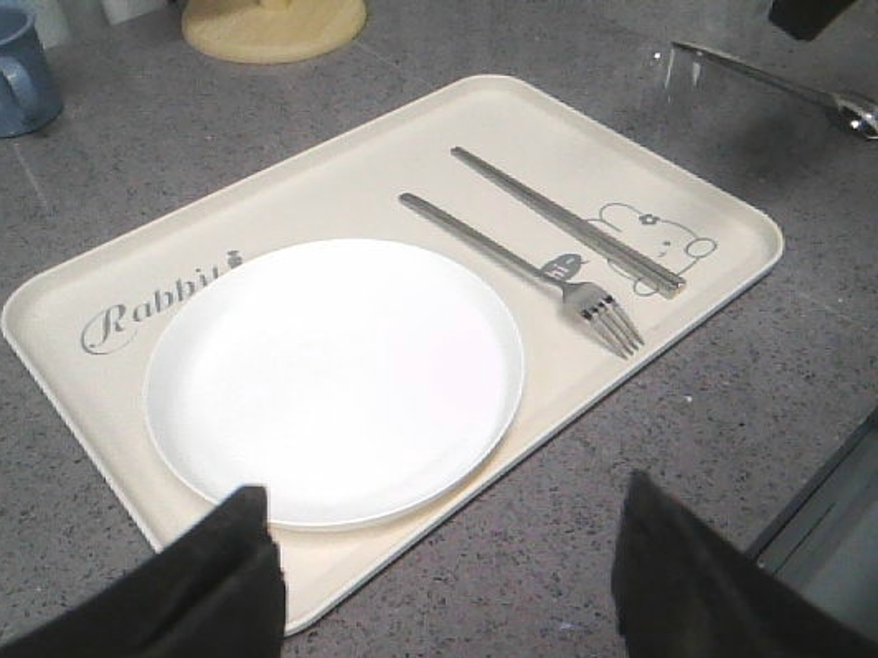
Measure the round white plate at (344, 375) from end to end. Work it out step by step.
Actual span ≈ 18.1 cm
Opposite edges: (146, 384), (522, 384)
Span in pixels = 522 - 146 = 376 px
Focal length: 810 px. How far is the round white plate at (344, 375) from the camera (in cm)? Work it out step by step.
Depth = focal length * actual span / span in pixels = 810 * 18.1 / 376 = 39.0 cm
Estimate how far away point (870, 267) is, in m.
0.461
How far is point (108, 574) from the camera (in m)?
0.346
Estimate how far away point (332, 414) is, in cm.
39.5
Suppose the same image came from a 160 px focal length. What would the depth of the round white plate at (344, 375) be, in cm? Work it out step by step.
Depth = focal length * actual span / span in pixels = 160 * 18.1 / 376 = 7.7 cm
